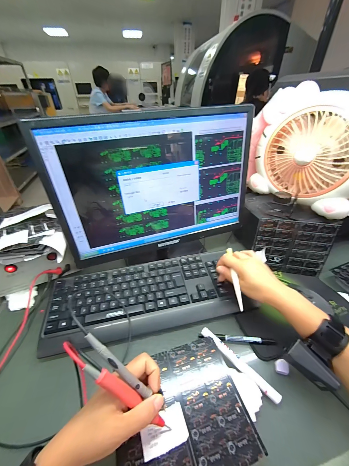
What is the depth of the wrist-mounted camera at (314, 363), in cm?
28.4
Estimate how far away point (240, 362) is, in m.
0.318
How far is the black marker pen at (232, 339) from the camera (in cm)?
36.0
